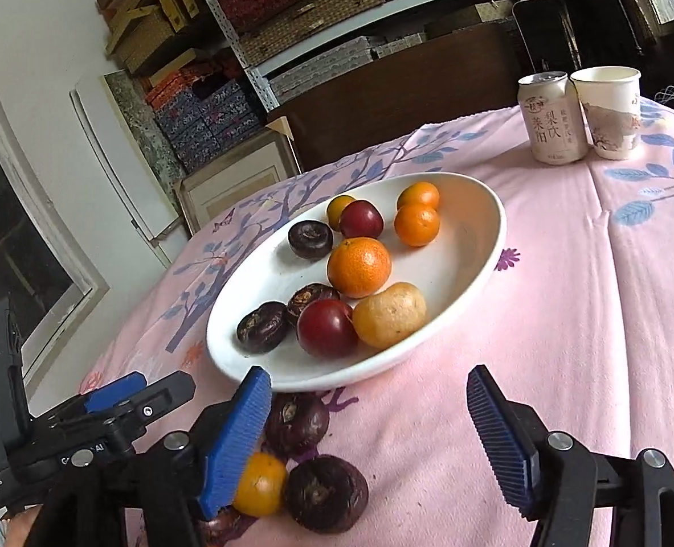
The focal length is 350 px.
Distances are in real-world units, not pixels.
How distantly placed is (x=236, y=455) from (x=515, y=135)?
457 millimetres

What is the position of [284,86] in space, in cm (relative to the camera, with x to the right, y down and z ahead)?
(-21.1, -69.7, 117.4)

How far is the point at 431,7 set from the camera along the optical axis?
3.152 ft

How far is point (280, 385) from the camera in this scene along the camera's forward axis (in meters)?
0.184

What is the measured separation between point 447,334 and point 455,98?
1.011 metres

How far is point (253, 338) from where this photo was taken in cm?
25.3

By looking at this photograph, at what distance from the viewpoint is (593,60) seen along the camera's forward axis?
659 mm

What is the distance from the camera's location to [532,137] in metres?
0.300

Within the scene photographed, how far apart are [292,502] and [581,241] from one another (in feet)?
0.793

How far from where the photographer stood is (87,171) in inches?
44.96

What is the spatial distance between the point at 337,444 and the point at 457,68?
1.095 meters

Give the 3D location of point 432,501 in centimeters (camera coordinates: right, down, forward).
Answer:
(4.1, 10.3, 13.0)

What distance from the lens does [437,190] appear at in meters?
0.307

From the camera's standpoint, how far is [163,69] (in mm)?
1302

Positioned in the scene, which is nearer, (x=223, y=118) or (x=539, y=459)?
(x=539, y=459)

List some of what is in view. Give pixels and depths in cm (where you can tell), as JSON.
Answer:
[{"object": "drink can", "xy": [551, 115], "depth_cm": 26.1}, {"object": "paper cup", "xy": [611, 112], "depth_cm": 21.7}, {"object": "white plate", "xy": [477, 241]}]

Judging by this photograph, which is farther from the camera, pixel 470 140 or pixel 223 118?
pixel 223 118

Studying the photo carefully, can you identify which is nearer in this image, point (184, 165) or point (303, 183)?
point (303, 183)
